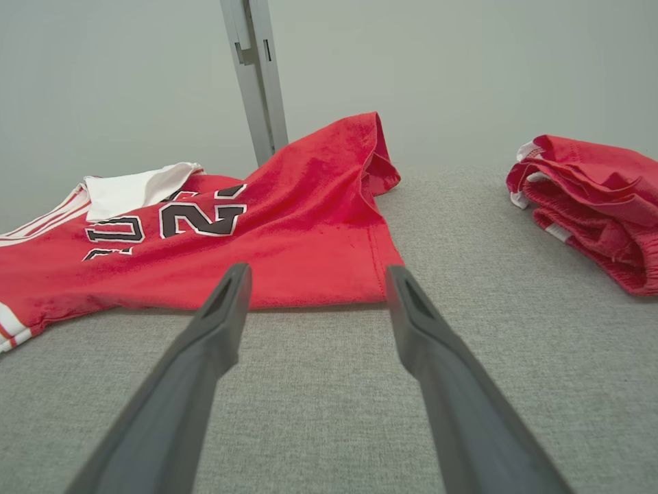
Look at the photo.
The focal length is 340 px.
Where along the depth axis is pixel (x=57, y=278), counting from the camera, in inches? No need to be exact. 10in
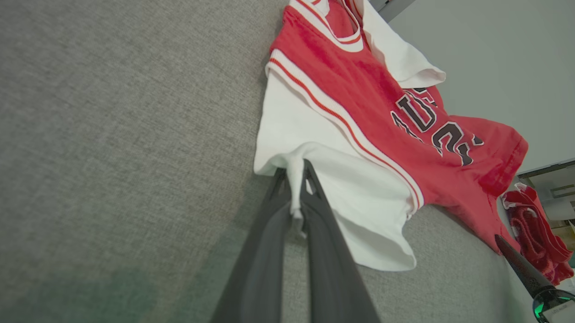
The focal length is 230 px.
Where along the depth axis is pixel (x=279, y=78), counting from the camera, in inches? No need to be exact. 5in
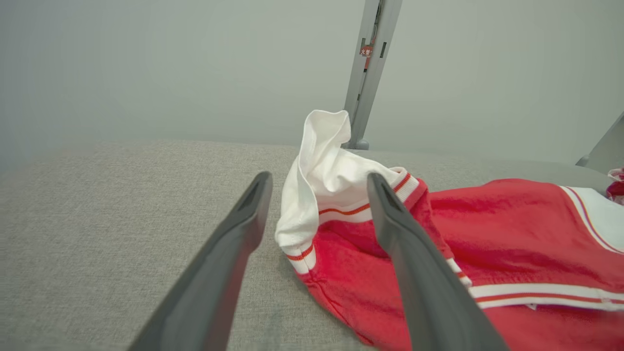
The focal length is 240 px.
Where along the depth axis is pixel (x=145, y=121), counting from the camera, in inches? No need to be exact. 23in
